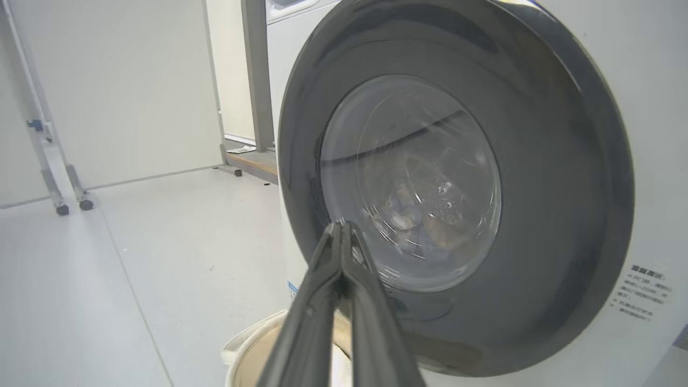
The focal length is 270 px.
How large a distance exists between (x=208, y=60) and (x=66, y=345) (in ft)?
5.685

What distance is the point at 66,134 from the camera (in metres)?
1.527

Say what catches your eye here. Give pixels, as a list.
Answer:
- clothes [400,212]

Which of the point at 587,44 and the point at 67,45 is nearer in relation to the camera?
the point at 587,44

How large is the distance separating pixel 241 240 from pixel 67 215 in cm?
102.7

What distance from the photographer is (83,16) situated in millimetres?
1375

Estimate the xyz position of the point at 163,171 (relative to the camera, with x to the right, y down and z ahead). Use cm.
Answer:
(-128.6, -15.9, 188.4)

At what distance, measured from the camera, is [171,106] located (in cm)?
172.4

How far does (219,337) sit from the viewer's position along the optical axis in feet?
2.319

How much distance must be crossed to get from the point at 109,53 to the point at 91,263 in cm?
126.1

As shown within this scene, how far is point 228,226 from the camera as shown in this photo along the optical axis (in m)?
1.305

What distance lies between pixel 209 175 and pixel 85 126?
0.781m

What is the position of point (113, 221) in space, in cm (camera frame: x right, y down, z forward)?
(-115.6, 14.1, 130.5)

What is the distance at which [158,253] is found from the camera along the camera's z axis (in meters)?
1.065

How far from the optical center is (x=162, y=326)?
28.84 inches

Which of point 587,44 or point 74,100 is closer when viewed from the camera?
point 587,44

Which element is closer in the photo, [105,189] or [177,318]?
[177,318]

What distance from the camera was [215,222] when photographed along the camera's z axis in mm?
1340
